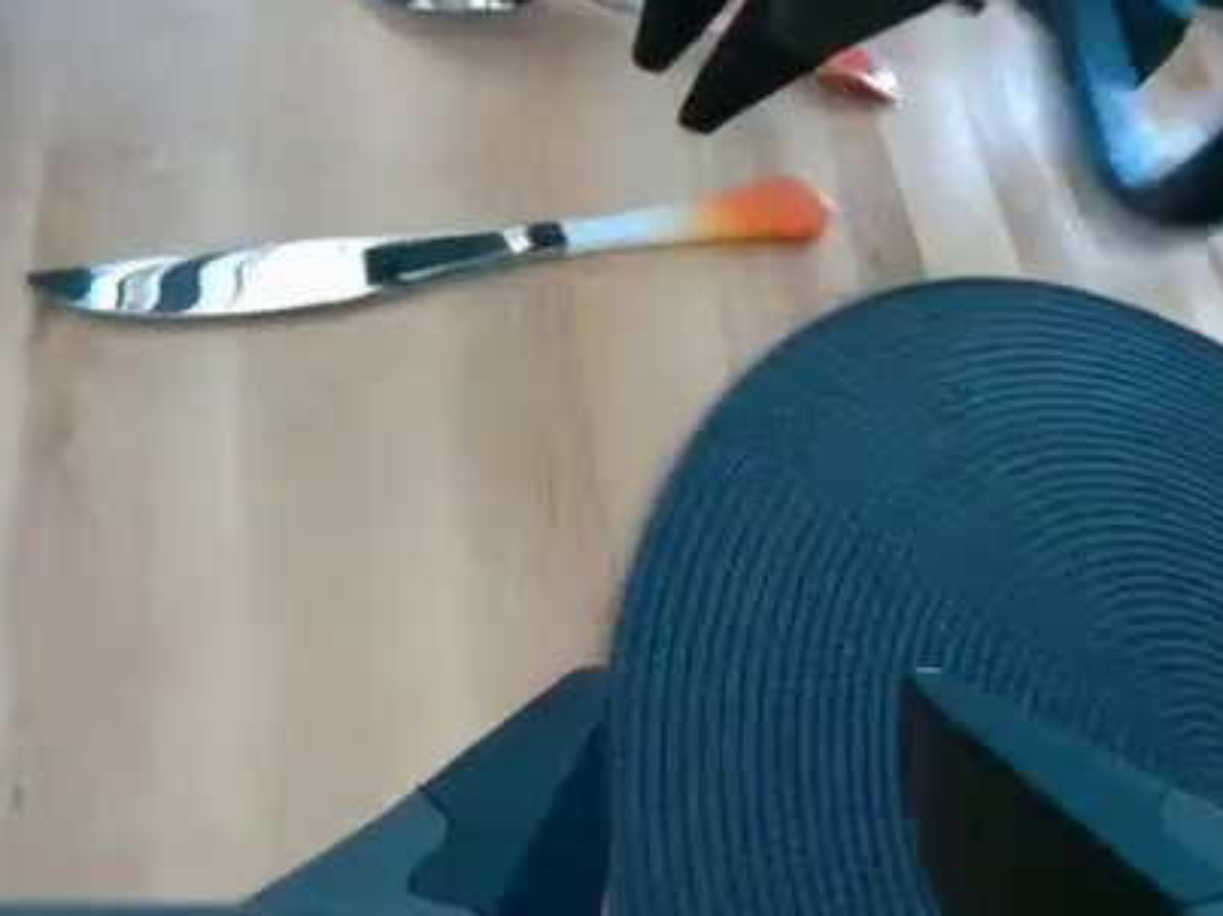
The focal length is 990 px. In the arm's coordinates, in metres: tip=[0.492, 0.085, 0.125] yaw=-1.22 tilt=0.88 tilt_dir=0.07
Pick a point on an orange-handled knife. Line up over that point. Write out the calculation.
Orange-handled knife: pixel (314, 271)
Spot straight below the gripper: (549, 887)
Error right in the picture ≈ -0.074 m
Error up in the picture ≈ 0.147 m
Picture right, in the arm's axes = (cos(yaw), sin(yaw)) = (cos(-1.22), sin(-1.22)) = (0.344, -0.939)
Picture up, in the arm's axes = (-sin(yaw), cos(yaw)) = (0.939, 0.344)
Move = error right · picture right + error up · picture up = -0.074 · (0.344, -0.939) + 0.147 · (0.939, 0.344) = (0.113, 0.120) m
Goal = tip + move = (0.492, 0.085) + (0.113, 0.120) = (0.605, 0.205) m
Distance to move = √(0.113² + 0.120²) = 0.165 m
Lined up already (within 0.02 m)? 0.165 ≥ 0.02, so no
